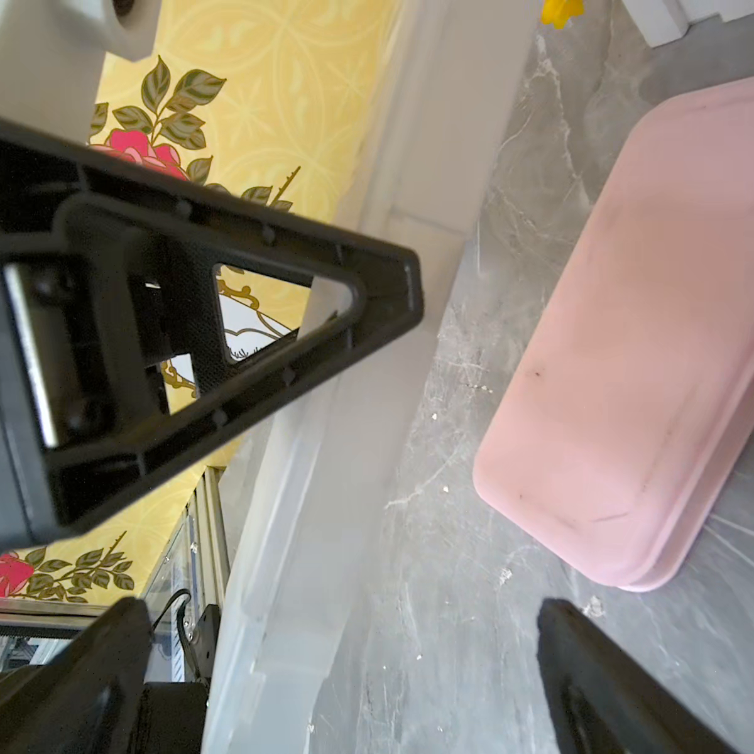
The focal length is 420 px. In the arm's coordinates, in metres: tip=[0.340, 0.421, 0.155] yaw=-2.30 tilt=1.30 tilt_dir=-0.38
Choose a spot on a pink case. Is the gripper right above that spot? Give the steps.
Pink case: pixel (665, 326)
Where the gripper would land: (624, 673)
Gap right in the picture ≈ 0.071 m
Gap up in the picture ≈ 0.104 m
Picture right, in the arm's axes = (cos(yaw), sin(yaw)) = (cos(-2.30), sin(-2.30)) = (-0.666, -0.746)
Picture up, in the arm's axes = (-sin(yaw), cos(yaw)) = (0.746, -0.666)
Move = gap right × picture right + gap up × picture up = 0.071 × (-0.666, -0.746) + 0.104 × (0.746, -0.666) = (0.030, -0.122) m
Goal = tip + move = (0.340, 0.421) + (0.030, -0.122) = (0.370, 0.299) m
Length of the move = √(0.030² + (-0.122)²) = 0.126 m
Lined up (within 0.02 m)? 0.126 ≥ 0.02, so no
